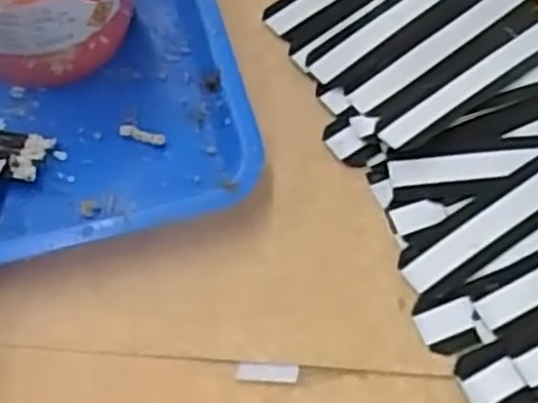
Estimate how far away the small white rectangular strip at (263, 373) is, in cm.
40.1
